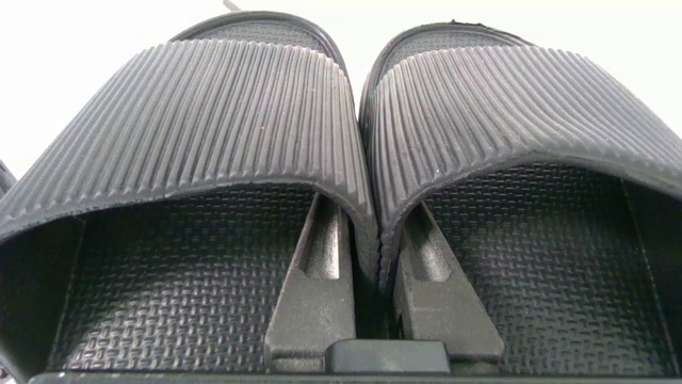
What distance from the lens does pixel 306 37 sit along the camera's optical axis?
0.136m

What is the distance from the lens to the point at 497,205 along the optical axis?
105 mm

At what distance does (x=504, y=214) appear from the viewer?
10.4 cm

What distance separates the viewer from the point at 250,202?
0.100 metres

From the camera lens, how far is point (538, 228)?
0.332ft

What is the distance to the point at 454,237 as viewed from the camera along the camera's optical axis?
0.100m

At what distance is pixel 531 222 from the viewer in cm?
10.2

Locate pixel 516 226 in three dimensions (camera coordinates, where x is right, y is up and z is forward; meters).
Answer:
(0.053, -0.011, 0.102)

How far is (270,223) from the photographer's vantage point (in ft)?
0.323

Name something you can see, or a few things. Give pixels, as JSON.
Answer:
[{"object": "black slippers", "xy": [245, 117]}]

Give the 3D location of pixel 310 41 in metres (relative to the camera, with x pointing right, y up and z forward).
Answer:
(-0.011, 0.058, 0.135)
